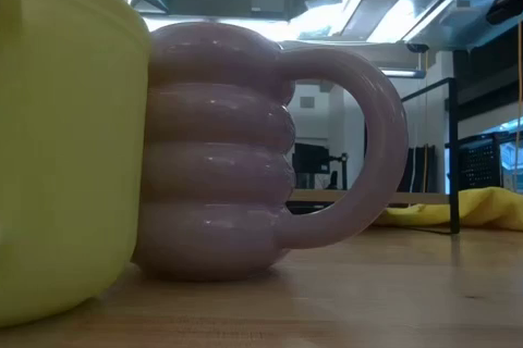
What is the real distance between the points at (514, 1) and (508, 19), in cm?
2.6
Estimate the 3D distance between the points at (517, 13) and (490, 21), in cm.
3.1
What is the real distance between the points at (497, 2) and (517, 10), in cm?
3.9
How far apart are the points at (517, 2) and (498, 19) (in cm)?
2.7
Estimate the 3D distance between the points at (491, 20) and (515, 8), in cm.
2.9
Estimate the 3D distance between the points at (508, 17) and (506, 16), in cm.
0.3
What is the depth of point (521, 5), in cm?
41.9
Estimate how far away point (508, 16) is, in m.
0.42
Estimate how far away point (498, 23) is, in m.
0.44
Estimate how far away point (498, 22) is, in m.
0.44
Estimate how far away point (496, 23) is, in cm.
44.1
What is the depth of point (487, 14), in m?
0.44
